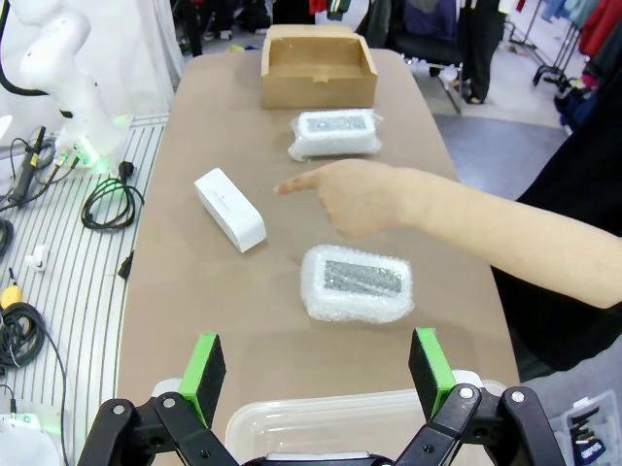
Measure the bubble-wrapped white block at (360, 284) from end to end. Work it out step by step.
Actual span ≈ 15.0 cm
Edges: (302, 281), (411, 287)
Apparent span = √((411 - 302)² + (287 - 281)²) = 109 px
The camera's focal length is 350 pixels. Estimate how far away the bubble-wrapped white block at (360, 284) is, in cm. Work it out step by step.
Depth = focal length × actual span / apparent span = 350 × 15.0 / 109 = 48.2 cm
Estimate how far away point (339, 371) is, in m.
0.460
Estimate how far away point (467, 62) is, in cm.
210.2
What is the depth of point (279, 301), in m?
0.512
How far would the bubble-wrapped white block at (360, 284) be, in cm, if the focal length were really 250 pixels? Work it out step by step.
Depth = focal length × actual span / apparent span = 250 × 15.0 / 109 = 34.4 cm
